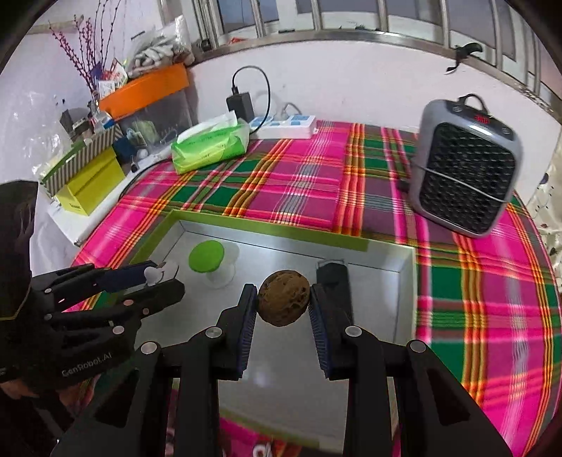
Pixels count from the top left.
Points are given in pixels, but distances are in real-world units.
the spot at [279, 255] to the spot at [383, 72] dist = 428 mm
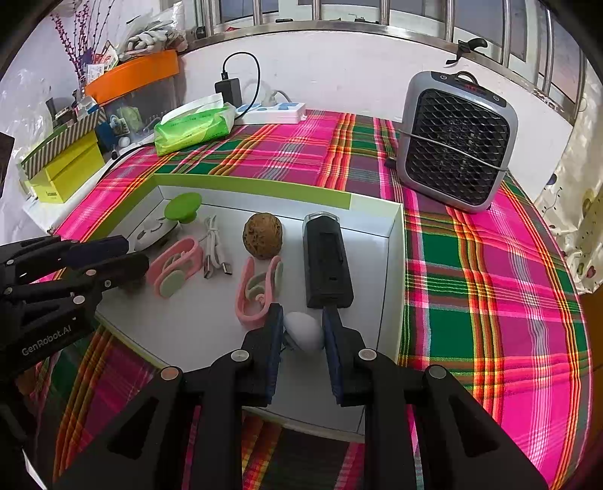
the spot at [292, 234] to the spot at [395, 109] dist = 419 mm
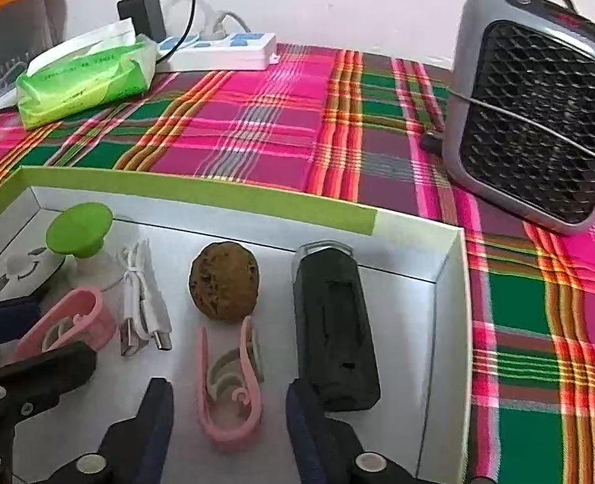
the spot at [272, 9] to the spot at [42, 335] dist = 476 mm
